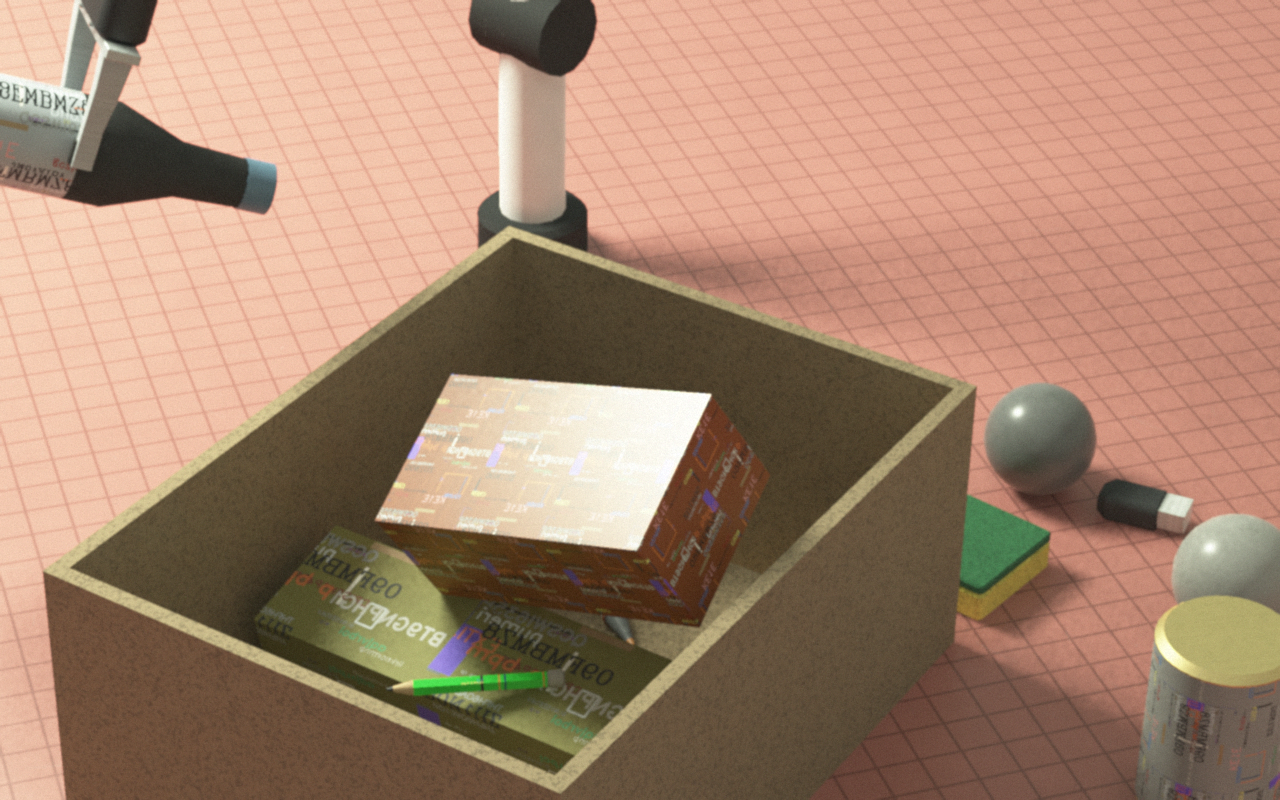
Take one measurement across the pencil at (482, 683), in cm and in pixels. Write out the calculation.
Real size: about 8.9 cm
Edge pixels: (387, 690), (564, 678)
Size in the image = sqrt((564 - 387)^2 + (690 - 678)^2) = 177 px
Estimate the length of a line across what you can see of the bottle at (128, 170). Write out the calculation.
Real size: about 5.0 cm
Edge pixels: (121, 203), (142, 115)
Size in the image = sqrt((142 - 121)^2 + (203 - 115)^2) = 90 px
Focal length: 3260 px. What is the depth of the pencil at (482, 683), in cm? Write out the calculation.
Distance from the camera = focal length * real size / size in the image = 3260 * 8.9 / 177 = 163.9 cm
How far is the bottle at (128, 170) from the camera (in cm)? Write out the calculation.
Distance from the camera = focal length * real size / size in the image = 3260 * 5.0 / 90 = 181.1 cm
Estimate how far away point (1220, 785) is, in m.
1.655
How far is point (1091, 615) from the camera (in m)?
1.843
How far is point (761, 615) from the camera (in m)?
1.574
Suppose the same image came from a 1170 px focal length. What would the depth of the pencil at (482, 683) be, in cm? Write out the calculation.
Distance from the camera = focal length * real size / size in the image = 1170 * 8.9 / 177 = 58.8 cm
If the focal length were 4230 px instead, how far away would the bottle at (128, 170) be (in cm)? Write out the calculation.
Distance from the camera = focal length * real size / size in the image = 4230 * 5.0 / 90 = 235.0 cm
